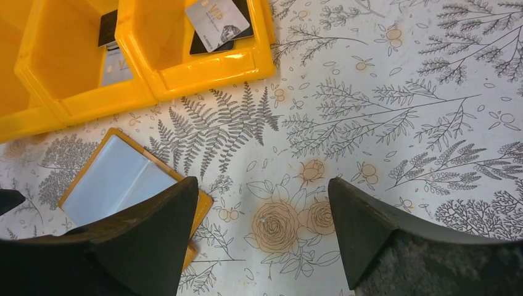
[request] Relative distance to fingertips: is the floral cloth seen at 401,111 or the card holder seen at 117,178 closer?
[reply] the floral cloth
[request] Determine whether the gripper is lined up with the yellow bin seen at 203,65 to a tolerance of 0.8 inches.
[reply] no
[request] Tell me the distance from the viewpoint to the yellow bin seen at 203,65. A rough figure will do.
[reply] 9 inches
